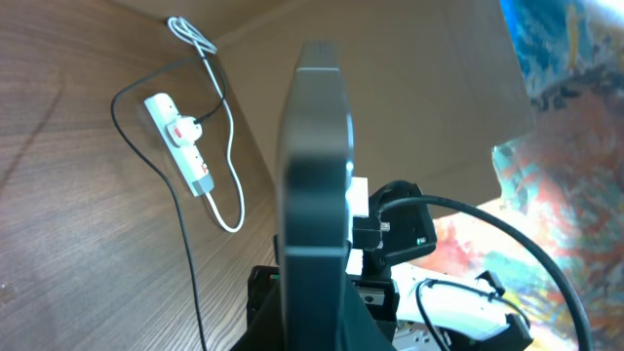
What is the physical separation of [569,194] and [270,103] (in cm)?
239.6

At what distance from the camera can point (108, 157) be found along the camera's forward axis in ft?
1.484

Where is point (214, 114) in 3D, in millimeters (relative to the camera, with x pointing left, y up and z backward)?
(252, 159, -813)

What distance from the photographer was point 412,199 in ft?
0.838

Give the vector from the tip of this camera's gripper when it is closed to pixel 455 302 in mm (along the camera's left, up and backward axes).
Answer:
(-165, -111, -264)

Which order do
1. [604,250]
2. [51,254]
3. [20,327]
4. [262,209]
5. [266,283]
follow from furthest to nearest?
[604,250] → [262,209] → [51,254] → [20,327] → [266,283]

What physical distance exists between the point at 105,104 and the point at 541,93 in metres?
2.575

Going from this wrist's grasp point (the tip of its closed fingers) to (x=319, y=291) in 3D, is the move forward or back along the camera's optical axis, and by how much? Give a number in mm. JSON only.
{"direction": "back", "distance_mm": 40}

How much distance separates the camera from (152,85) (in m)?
0.611

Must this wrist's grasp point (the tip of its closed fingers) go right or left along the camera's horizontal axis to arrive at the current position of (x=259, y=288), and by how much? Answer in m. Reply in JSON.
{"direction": "left", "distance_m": 0.034}

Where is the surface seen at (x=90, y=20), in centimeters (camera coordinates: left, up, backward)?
(36.4, 25.4, -51.1)

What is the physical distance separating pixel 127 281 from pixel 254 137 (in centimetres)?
65.7

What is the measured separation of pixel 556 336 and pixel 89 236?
3345mm

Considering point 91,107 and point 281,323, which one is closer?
point 281,323

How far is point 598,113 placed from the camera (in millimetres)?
2112

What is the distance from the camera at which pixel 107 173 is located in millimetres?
441

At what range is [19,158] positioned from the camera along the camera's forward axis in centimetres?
34.0

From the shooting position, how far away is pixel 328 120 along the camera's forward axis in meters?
0.054

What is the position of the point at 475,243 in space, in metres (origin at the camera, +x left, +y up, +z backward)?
(-1.279, -0.527, -2.471)

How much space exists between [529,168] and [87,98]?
2.636 metres

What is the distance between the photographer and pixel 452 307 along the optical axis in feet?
1.175

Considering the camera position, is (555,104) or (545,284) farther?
(545,284)

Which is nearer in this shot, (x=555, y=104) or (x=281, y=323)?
(x=281, y=323)

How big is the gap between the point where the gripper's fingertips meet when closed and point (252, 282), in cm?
12.7

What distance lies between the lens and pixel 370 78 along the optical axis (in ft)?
2.999

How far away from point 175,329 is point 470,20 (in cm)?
96.5

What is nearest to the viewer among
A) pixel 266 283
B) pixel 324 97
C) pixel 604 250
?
pixel 324 97
